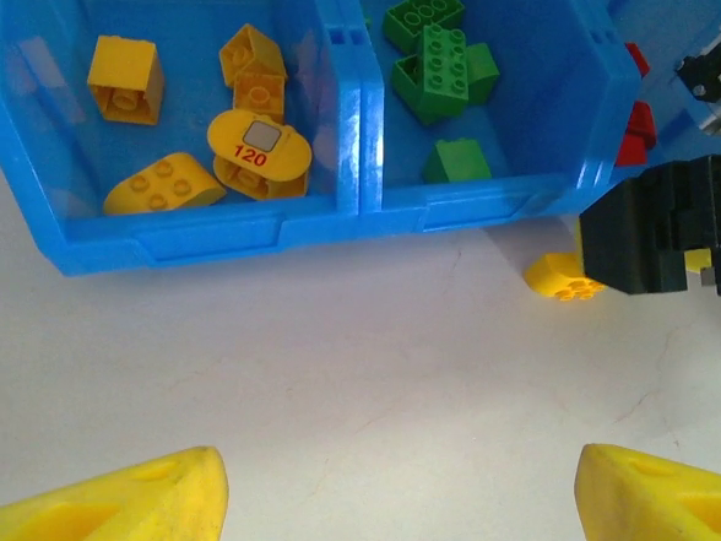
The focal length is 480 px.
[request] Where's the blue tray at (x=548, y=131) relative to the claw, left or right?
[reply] right
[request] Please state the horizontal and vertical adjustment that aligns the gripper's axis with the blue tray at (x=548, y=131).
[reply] 10.2 cm right / 2.9 cm up
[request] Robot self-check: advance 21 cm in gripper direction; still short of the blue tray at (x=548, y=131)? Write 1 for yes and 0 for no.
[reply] 1
